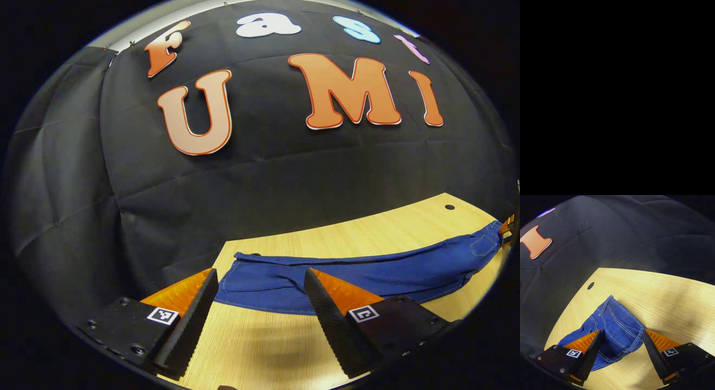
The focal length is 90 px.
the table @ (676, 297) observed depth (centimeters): 15.0
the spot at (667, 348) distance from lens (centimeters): 6.7
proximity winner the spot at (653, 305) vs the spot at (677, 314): spot at (677, 314)
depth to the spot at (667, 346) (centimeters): 7.1
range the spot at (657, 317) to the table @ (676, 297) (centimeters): 6.2
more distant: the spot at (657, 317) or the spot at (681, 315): spot at (657, 317)
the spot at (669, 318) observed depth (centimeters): 13.6
